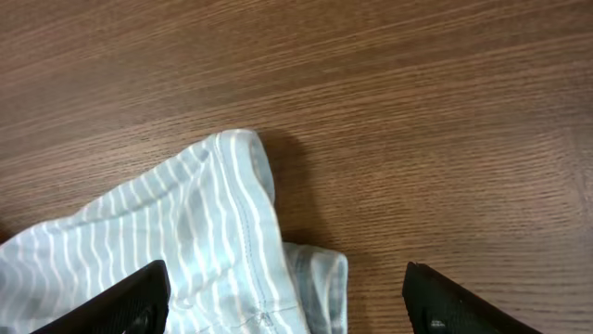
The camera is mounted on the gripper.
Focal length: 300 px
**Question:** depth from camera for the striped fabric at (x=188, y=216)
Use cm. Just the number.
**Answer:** 17.2

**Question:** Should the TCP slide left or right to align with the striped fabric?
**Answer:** left

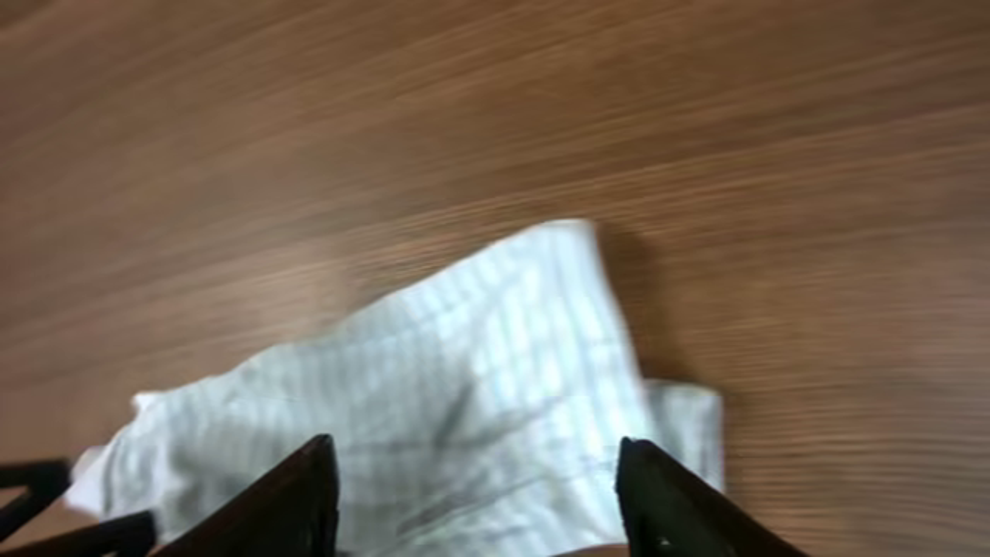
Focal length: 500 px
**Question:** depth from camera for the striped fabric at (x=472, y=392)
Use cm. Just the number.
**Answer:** 22.1

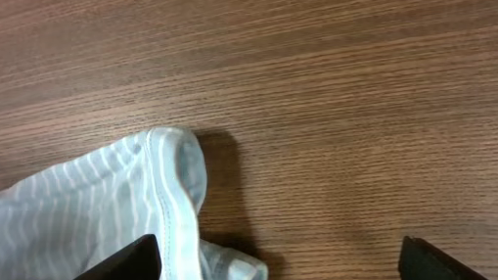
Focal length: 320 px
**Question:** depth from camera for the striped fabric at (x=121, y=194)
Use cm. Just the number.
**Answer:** 18.3

